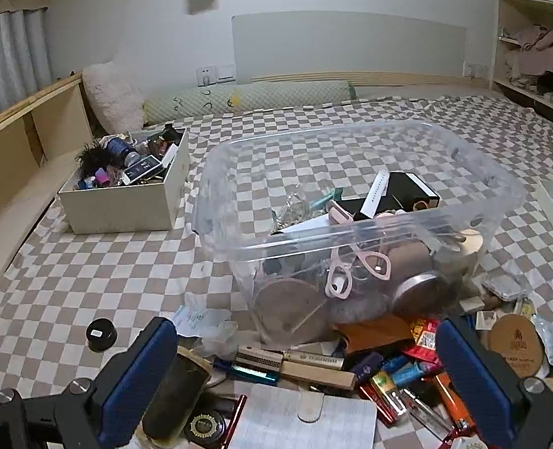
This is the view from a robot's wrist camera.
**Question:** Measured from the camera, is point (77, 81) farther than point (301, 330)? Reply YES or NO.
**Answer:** YES

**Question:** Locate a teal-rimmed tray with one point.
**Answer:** Teal-rimmed tray not visible

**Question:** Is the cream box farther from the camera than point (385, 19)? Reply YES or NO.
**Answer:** NO

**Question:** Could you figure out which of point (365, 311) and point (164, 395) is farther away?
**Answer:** point (365, 311)

